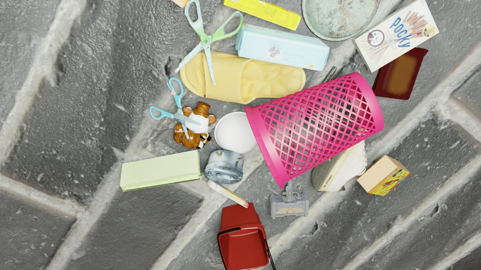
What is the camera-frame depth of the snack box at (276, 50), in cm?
68.0
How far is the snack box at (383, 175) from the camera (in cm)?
84.0
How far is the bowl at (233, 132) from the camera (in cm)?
79.2
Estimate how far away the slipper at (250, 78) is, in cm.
70.8
